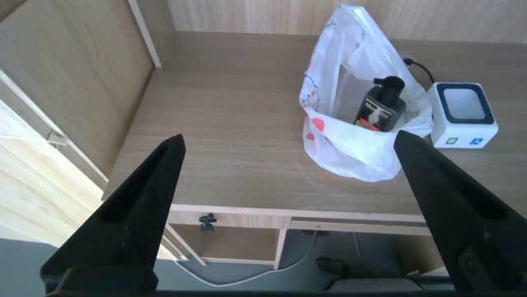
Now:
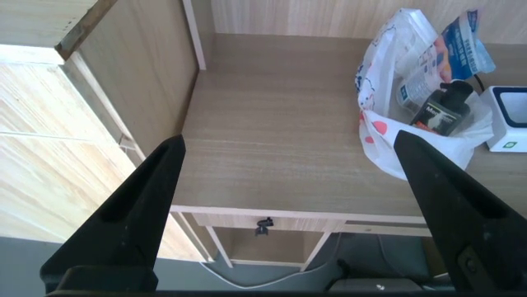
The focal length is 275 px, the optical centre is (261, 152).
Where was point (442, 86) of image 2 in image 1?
[376, 81]
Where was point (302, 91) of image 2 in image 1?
[255, 89]
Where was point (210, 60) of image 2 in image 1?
[167, 58]
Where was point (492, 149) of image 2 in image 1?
[435, 145]
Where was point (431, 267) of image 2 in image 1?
[403, 265]
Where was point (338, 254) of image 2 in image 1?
[312, 252]
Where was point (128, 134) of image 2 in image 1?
[57, 129]
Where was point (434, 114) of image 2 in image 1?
[372, 110]
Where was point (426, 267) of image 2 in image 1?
[399, 265]
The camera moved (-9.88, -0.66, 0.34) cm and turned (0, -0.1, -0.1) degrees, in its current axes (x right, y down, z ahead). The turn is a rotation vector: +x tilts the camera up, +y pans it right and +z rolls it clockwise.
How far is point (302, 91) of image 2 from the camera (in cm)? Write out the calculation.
Match in image 1: (255, 89)
Lens distortion: small
Corrected for the turn = (255, 89) rotated by (0, 0.1, 0.1) degrees = (256, 89)
Shift in x = 256 - 302 = -46 px
Pixels from centre = 256 - 261 = -5 px
Depth = (focal length · move right - pixels from centre · move ahead) / shift = (275 · (-9.88) - (-5) · 0.34) / (-46) = (-2717 - (-1.7)) / (-46) = -2715.3 / (-46) = 59.0 cm
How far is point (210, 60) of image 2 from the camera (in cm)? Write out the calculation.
Match in image 1: (167, 58)
Lens distortion: small
Corrected for the turn = (167, 58) rotated by (0, 0.1, 0.1) degrees = (168, 58)
Shift in x = 168 - 210 = -42 px
Pixels from centre = 168 - 261 = -93 px
Depth = (focal length · move right - pixels from centre · move ahead) / shift = (275 · (-9.88) - (-93) · 0.34) / (-42) = (-2717 - (-31.62)) / (-42) = -2685.38 / (-42) = 63.9 cm
